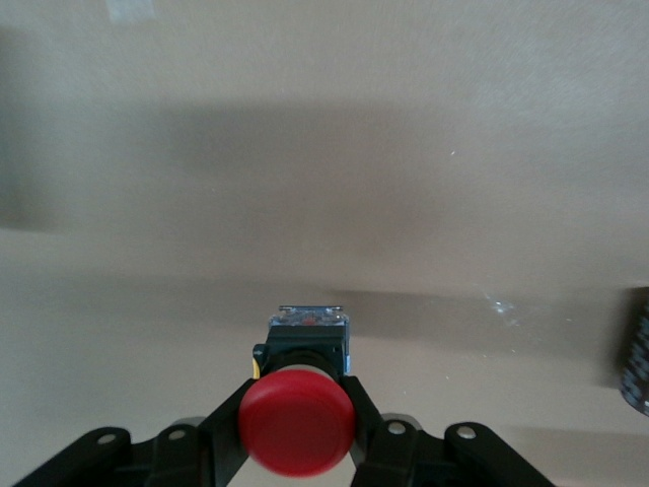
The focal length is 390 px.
How far off is pixel 484,67 from whoever took this picture? Use inches.
Answer:
6.7
How far is the red button at 296,422 located from pixel 524,149? Use inches.
Answer:
6.0
